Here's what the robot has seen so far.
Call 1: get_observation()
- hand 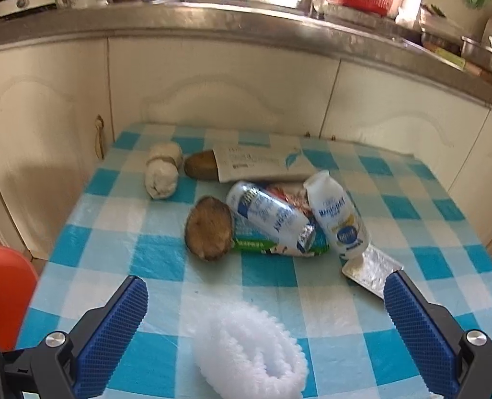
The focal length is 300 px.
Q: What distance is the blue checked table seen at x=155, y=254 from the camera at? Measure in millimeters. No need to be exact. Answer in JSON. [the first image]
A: {"estimate_mm": 288}
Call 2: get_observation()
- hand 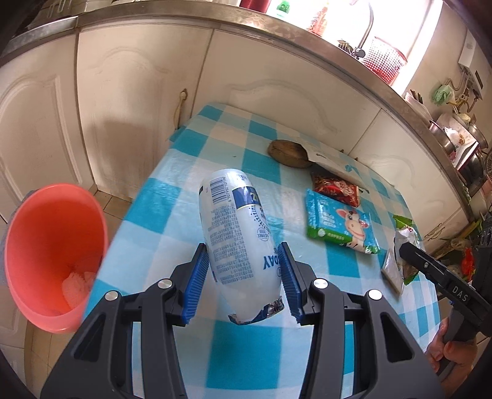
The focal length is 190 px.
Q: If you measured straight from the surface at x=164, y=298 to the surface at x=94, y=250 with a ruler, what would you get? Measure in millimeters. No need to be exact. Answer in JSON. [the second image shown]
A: {"estimate_mm": 401}
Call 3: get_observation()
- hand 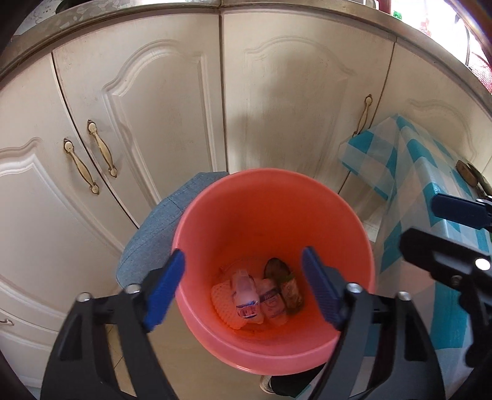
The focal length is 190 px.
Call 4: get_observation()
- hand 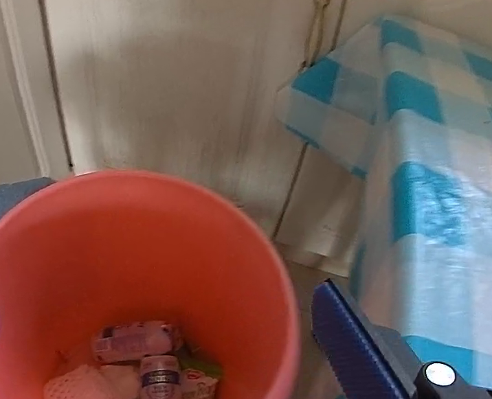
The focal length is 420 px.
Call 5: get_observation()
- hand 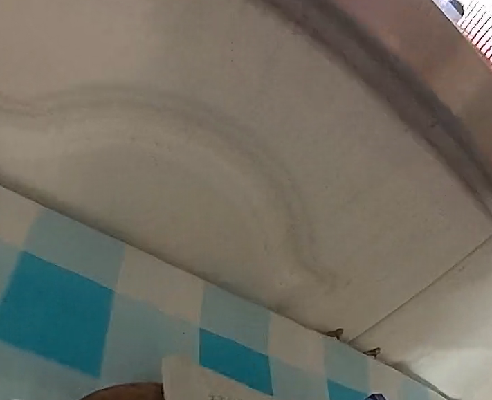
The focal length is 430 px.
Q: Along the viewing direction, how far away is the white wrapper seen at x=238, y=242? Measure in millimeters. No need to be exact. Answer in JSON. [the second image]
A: {"estimate_mm": 99}
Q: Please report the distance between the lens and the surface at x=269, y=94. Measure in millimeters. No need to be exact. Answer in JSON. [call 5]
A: {"estimate_mm": 218}
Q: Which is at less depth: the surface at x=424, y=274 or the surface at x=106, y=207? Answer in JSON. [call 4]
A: {"estimate": "surface at x=424, y=274"}
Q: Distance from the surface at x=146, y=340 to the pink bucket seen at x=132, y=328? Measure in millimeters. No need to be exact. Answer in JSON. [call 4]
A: {"estimate_mm": 21}
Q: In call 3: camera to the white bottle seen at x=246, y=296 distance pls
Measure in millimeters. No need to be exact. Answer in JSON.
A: {"estimate_mm": 302}
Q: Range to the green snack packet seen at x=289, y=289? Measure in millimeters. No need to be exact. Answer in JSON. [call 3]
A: {"estimate_mm": 318}
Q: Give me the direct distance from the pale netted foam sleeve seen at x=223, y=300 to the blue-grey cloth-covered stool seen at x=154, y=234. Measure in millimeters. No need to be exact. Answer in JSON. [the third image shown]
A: {"estimate_mm": 177}
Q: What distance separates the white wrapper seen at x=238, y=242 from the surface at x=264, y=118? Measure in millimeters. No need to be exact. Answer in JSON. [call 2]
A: {"estimate_mm": 349}
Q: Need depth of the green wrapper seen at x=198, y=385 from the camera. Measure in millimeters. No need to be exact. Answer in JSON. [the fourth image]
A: {"estimate_mm": 389}
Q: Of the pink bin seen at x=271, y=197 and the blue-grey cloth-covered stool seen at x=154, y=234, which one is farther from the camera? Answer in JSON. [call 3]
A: {"estimate": "pink bin"}
